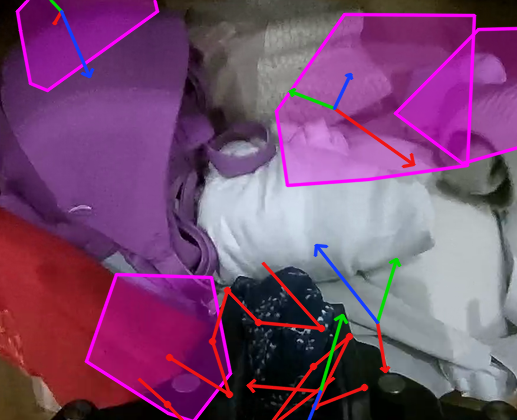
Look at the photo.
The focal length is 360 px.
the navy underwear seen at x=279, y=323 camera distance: 10.1 centimetres
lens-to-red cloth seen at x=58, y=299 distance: 10.7 centimetres
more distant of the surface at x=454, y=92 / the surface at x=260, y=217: the surface at x=454, y=92
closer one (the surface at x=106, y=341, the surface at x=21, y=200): the surface at x=106, y=341
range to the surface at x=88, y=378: 10.0 centimetres
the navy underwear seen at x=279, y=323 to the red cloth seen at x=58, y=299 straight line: 7.4 centimetres
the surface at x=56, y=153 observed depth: 13.7 centimetres
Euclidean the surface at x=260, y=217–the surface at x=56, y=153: 9.2 centimetres
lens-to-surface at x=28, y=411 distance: 15.4 centimetres
